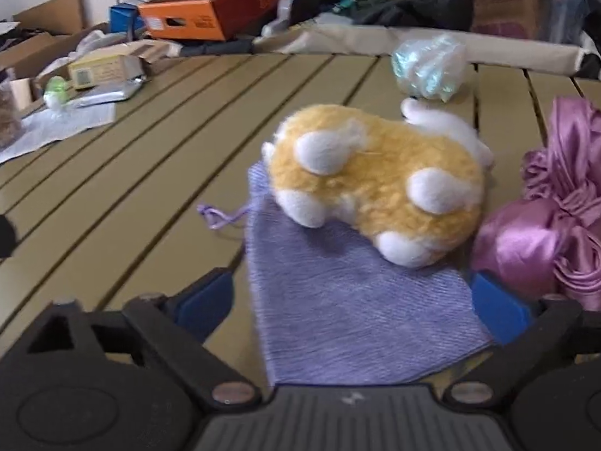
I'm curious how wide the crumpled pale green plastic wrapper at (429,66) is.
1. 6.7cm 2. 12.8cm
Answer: 1. 6.7cm
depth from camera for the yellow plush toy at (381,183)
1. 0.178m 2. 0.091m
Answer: 1. 0.178m
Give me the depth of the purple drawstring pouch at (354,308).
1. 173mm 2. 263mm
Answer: 1. 173mm
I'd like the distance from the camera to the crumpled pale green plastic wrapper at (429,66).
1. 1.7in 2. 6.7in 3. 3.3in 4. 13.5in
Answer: 4. 13.5in
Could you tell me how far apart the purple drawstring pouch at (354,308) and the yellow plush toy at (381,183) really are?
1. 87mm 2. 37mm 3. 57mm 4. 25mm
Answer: 3. 57mm
